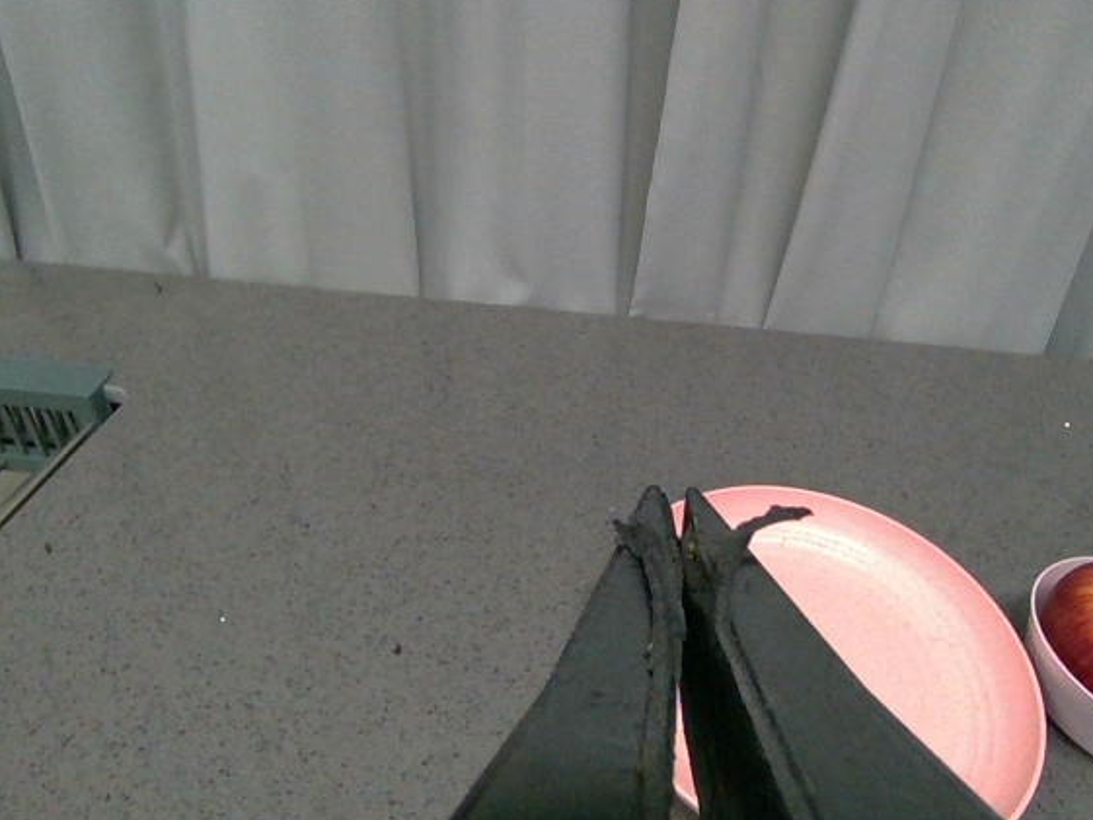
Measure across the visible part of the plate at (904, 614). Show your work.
Real size ~ 19.9 cm
Edges: (773, 487), (1043, 756)
Size in pixels = sqrt((1043 - 773)**2 + (756 - 487)**2) = 381 px
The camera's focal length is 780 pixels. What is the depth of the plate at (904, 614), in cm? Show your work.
Depth = focal length * real size / size in pixels = 780 * 19.9 / 381 = 40.7 cm
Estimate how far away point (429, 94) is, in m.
0.657
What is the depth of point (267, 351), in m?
0.655
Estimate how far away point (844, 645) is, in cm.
42.9
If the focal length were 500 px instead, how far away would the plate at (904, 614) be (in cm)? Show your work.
Depth = focal length * real size / size in pixels = 500 * 19.9 / 381 = 26.1 cm
